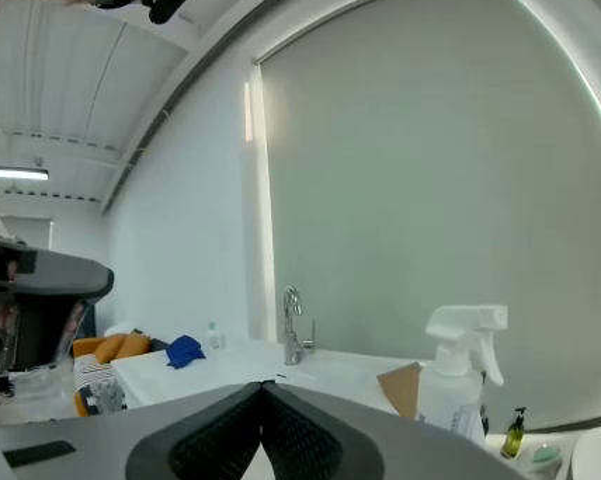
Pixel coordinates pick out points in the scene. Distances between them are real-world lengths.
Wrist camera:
Question: I'm wondering how far the point at (346, 100) is from the point at (202, 249). Use a full sentence.
Answer: The distance of the point at (202, 249) from the point at (346, 100) is about 40 inches.

Question: distance the point at (228, 232) and the point at (245, 324)
Use a full sentence.
Answer: Taking depth into account, the point at (228, 232) and the point at (245, 324) are 17 inches apart.

Question: Based on this photo, what's the distance between the point at (327, 90) and the point at (322, 343)? Use a full sentence.
Answer: The actual distance between the point at (327, 90) and the point at (322, 343) is close to 46 inches.

Question: Which object, the point at (127, 369) or the point at (245, 324), has more distance to the camera? Use a full sentence.
Answer: Of the point at (127, 369) and the point at (245, 324), the camera is farther from the point at (245, 324).

Question: Can you see whether the point at (202, 249) or the point at (346, 100) is farther from the camera? Use a full sentence.
Answer: Ranking the point at (202, 249) and the point at (346, 100) by depth, the farther comes out as the point at (202, 249).

Question: In this picture, how far from the camera is the point at (228, 232)? Use a full sentence.
Answer: Seen from the camera, the point at (228, 232) lies at a depth of 38 inches.

Question: For this image, is the point at (322, 343) less than 70 inches away from the camera? Write 1 for yes and 0 for no.
Answer: 1

